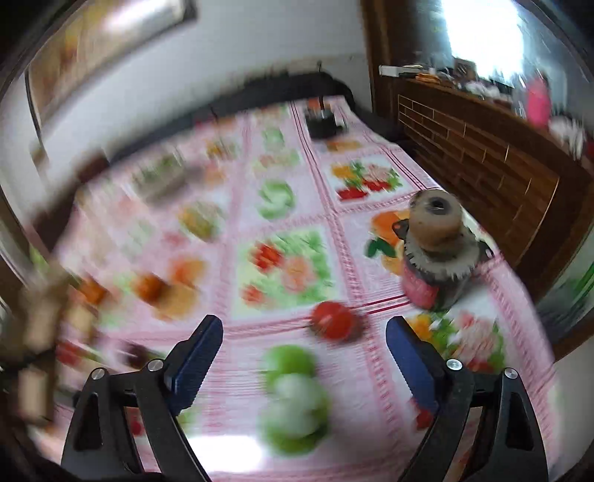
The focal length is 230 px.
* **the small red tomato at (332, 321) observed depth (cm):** 15
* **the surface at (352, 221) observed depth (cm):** 24
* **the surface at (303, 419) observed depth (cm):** 12
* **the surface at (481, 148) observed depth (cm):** 54
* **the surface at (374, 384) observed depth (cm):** 13
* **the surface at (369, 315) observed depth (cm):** 17
